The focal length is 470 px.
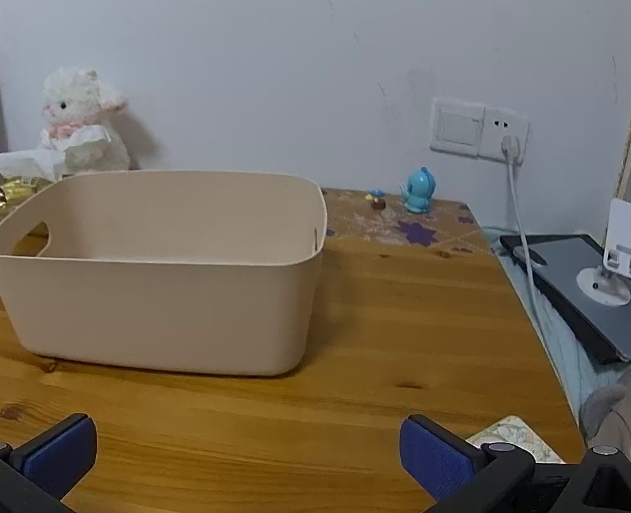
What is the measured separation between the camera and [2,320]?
426 mm

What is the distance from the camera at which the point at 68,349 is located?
1.178 feet

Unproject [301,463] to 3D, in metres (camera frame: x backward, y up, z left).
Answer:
(-0.314, -0.145, 0.007)

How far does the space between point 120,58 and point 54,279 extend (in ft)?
1.749

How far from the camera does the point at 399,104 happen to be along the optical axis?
0.730m

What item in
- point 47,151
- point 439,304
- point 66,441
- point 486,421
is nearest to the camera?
point 66,441

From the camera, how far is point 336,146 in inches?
30.21

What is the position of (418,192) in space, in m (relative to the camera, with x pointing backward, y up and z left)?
(-0.713, 0.099, -0.158)

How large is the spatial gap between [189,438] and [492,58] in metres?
0.693

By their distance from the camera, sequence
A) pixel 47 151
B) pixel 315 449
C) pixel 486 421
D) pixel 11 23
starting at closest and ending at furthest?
pixel 315 449 < pixel 486 421 < pixel 47 151 < pixel 11 23

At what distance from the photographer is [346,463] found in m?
0.316

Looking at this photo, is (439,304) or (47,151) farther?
(47,151)

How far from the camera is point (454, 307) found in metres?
0.508

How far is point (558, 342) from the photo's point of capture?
572mm

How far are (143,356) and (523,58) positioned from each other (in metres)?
0.706

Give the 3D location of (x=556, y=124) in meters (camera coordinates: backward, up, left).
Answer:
(-0.721, 0.234, -0.417)

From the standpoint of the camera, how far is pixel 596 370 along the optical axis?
21.31 inches

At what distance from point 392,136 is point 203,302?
0.523 m

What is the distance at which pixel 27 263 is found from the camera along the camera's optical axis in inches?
12.27

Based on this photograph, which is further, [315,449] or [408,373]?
[408,373]

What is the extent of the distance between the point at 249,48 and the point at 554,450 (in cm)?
67.2

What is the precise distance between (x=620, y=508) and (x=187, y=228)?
0.495 meters

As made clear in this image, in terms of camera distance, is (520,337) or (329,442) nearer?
(329,442)
